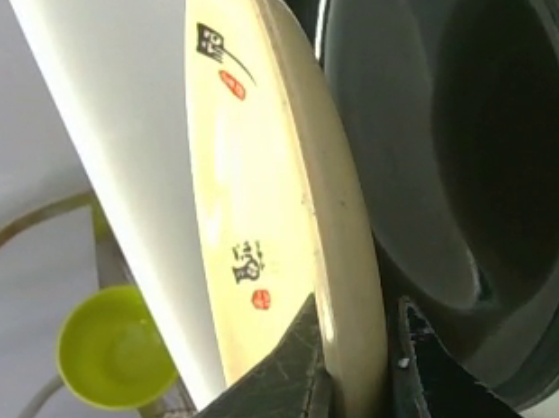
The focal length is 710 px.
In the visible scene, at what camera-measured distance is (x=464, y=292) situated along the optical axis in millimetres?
166

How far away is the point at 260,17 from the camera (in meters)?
0.113

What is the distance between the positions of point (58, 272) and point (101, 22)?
1.695 feet

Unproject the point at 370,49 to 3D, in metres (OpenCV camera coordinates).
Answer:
(0.023, -0.040, 0.177)

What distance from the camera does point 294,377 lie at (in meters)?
0.097

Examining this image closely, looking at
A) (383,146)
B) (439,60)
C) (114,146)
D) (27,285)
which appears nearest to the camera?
(439,60)

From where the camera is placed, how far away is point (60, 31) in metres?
0.262

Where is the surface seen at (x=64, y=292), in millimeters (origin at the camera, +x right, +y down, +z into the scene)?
(-231, 91, 803)

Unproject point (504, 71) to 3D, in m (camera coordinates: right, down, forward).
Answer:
(0.045, -0.028, 0.140)

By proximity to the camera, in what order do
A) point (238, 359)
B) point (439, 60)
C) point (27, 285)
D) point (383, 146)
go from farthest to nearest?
point (27, 285) → point (238, 359) → point (383, 146) → point (439, 60)

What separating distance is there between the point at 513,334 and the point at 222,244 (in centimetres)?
10.6

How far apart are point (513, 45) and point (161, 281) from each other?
0.159 meters

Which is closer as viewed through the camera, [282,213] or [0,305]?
[282,213]

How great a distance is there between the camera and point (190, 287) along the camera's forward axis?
256mm

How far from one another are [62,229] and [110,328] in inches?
3.97

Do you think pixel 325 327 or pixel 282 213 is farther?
pixel 282 213

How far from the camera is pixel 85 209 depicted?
0.612 metres

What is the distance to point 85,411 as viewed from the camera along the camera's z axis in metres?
0.903

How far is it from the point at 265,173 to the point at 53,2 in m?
0.118

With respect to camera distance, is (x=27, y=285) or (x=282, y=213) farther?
(x=27, y=285)

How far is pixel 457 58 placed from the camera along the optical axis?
0.151 m

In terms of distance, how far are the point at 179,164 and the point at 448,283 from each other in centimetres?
12.6

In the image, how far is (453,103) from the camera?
0.511 feet
